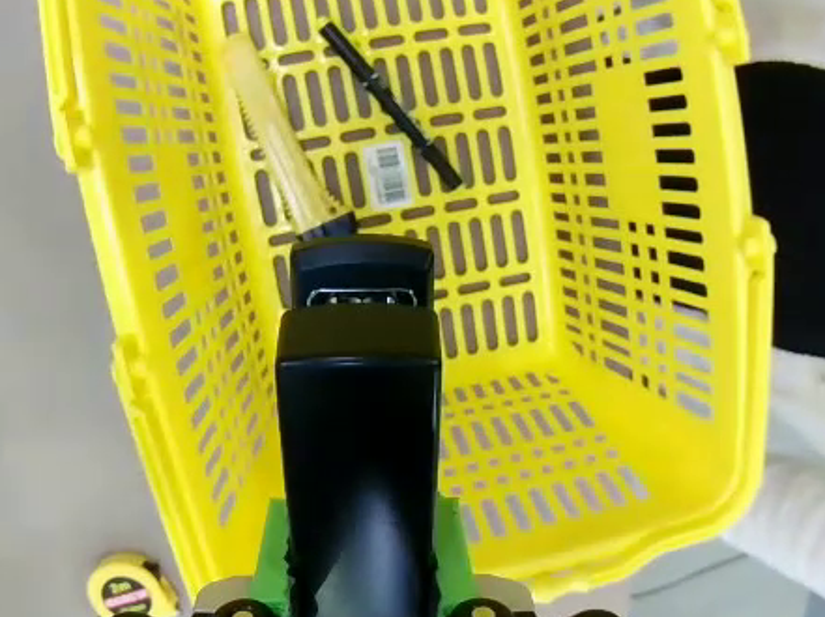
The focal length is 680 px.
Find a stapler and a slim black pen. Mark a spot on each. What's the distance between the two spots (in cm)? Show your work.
Stapler: pixel (356, 481), depth ≈ 12.0 cm
Slim black pen: pixel (390, 103), depth ≈ 32.4 cm
Gap in the image plane ≈ 14.2 cm
Depth gap = 32.4 − 12.0 = 20.4 cm
Straight-line distance = √(gap in the image plane² + depth gap²) = √(14.2² + 20.4²) = 24.9 cm
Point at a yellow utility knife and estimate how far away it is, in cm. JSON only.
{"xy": [274, 150], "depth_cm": 32.3}
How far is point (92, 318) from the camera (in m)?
0.370
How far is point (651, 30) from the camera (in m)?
0.214
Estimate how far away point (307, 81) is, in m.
0.333
